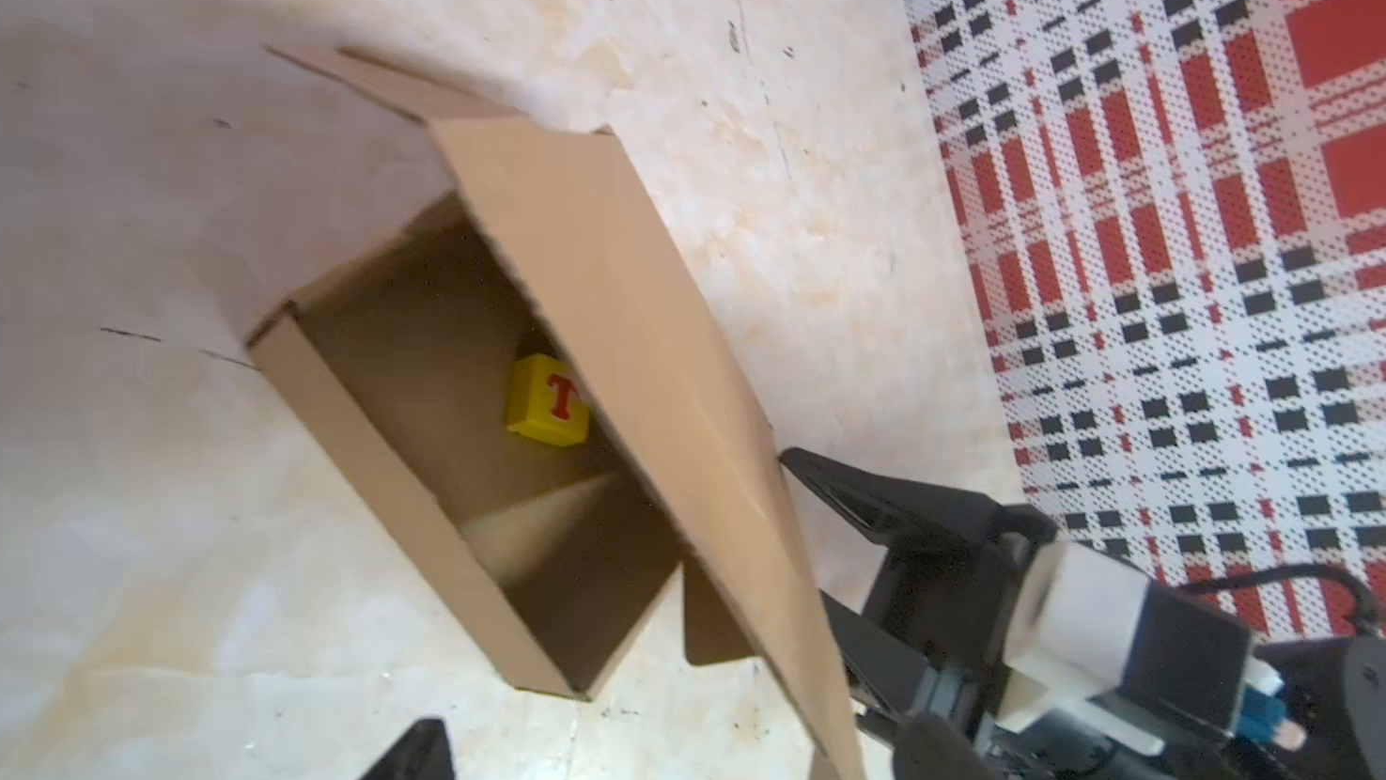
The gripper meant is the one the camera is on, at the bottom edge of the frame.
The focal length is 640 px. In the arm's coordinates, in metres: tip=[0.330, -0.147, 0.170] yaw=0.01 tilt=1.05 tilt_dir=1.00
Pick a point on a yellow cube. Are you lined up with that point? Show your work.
Yellow cube: at (548, 413)
Going straight down, the gripper lands at: (323, 696)
Gap right in the image ~ 0.062 m
Gap up in the image ~ 0.097 m
Image right, in the arm's axes = (cos(yaw), sin(yaw)) = (cos(0.01), sin(0.01)) = (1.000, 0.010)
Image up, in the arm's axes = (-sin(yaw), cos(yaw)) = (-0.010, 1.000)
Move = gap right * image right + gap up * image up = 0.062 * (1.000, 0.010) + 0.097 * (-0.010, 1.000) = (0.061, 0.098) m
Target = tip + move = (0.330, -0.147) + (0.061, 0.098) = (0.391, -0.049) m
Distance to move = sqrt(0.061**2 + 0.098**2) = 0.115 m
Lined up (within 0.02 m)? 0.115 >= 0.02, so no
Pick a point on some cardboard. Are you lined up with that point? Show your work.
Cardboard: at (548, 538)
Going straight down, the gripper lands at: (323, 696)
Gap right in the image ~ 0.078 m
Gap up in the image ~ 0.053 m
Image right, in the arm's axes = (cos(yaw), sin(yaw)) = (cos(0.01), sin(0.01)) = (1.000, 0.010)
Image up, in the arm's axes = (-sin(yaw), cos(yaw)) = (-0.010, 1.000)
Move = gap right * image right + gap up * image up = 0.078 * (1.000, 0.010) + 0.053 * (-0.010, 1.000) = (0.077, 0.054) m
Target = tip + move = (0.330, -0.147) + (0.077, 0.054) = (0.407, -0.093) m
Distance to move = sqrt(0.077**2 + 0.054**2) = 0.094 m
Lined up (within 0.02 m)? 0.094 >= 0.02, so no
